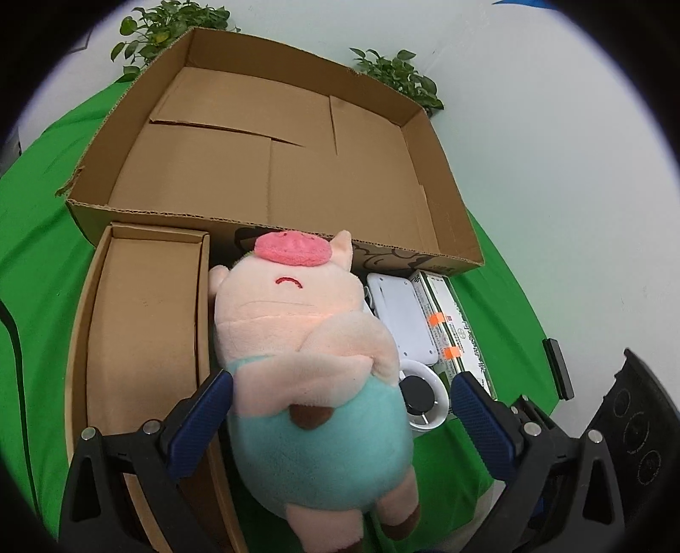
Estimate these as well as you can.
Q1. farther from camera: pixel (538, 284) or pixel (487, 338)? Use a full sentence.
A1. For pixel (538, 284) versus pixel (487, 338), the deeper object is pixel (538, 284).

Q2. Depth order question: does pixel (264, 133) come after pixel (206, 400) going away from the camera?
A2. yes

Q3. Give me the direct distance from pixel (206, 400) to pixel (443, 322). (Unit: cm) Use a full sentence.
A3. Pixel (206, 400) and pixel (443, 322) are 24 centimeters apart.

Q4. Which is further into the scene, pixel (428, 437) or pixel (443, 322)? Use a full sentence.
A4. When pixel (428, 437) and pixel (443, 322) are compared by camera distance, the farther is pixel (443, 322).

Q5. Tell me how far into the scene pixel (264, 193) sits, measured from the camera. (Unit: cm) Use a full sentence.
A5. The distance between the camera and pixel (264, 193) comes out to 24 centimeters.

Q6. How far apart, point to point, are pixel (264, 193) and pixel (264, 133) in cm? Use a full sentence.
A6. The distance separating pixel (264, 193) and pixel (264, 133) is roughly 10 centimeters.

